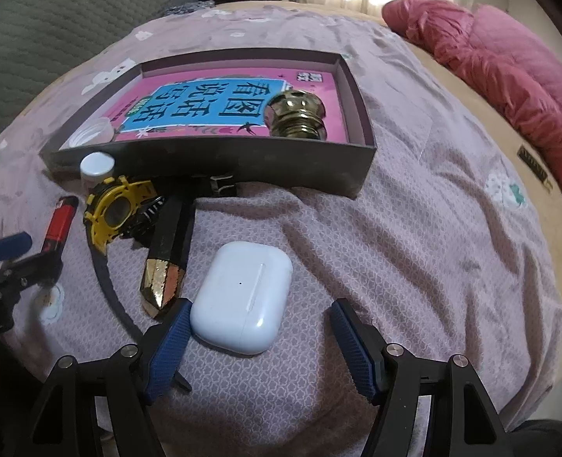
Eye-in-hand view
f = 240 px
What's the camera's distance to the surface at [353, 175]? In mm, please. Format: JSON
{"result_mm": 143}

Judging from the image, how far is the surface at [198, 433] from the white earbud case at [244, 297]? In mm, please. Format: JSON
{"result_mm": 77}

